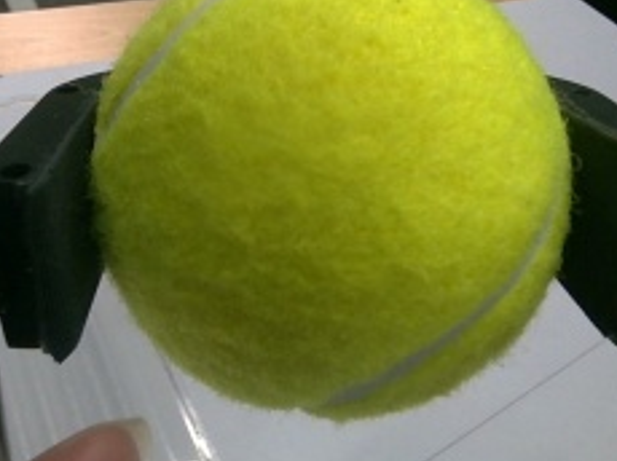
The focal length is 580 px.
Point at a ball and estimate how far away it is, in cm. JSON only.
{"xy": [328, 170], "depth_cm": 7.1}
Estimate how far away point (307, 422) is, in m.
0.242
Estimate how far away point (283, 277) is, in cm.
7.3
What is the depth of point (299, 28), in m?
0.073
